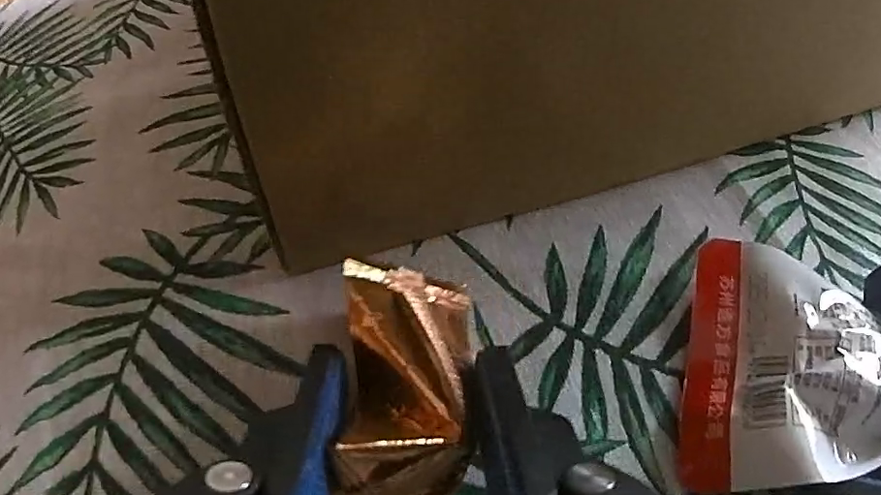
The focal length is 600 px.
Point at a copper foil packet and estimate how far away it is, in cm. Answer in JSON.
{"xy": [399, 456], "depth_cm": 9.9}
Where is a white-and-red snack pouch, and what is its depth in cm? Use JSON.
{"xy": [803, 386], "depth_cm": 10.4}
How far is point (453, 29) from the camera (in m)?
0.10
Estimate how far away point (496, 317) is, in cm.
14.0
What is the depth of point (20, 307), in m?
0.14
